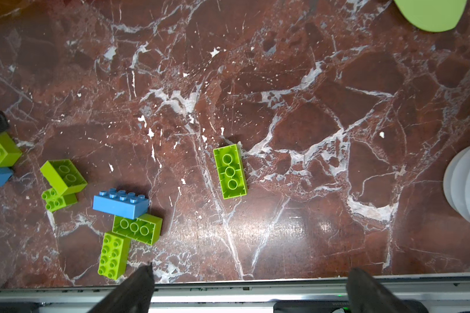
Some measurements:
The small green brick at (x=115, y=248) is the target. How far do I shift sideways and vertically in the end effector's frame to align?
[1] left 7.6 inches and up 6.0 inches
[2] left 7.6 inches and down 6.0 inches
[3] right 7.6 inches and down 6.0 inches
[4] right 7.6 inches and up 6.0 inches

2

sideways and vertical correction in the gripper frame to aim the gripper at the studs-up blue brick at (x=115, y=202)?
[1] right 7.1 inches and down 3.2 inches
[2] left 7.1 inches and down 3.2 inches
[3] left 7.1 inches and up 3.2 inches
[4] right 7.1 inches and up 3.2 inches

2

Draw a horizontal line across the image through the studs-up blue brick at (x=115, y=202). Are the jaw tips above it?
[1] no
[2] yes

1

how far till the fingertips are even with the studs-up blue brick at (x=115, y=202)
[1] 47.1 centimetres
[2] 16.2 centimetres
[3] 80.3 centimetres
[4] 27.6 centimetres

2

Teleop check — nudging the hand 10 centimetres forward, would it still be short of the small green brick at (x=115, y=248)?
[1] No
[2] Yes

2

